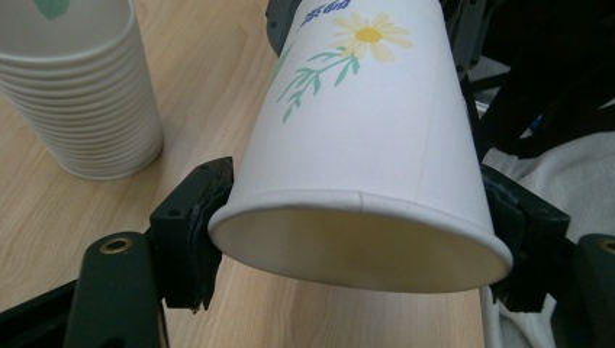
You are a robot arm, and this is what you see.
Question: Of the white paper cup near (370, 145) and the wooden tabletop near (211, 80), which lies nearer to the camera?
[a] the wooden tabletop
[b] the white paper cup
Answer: [b] the white paper cup

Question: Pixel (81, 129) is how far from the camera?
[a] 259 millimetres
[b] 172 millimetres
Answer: [b] 172 millimetres

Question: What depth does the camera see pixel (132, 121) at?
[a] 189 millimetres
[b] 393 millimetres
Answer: [a] 189 millimetres

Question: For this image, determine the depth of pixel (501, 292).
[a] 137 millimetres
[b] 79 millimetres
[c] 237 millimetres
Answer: [b] 79 millimetres

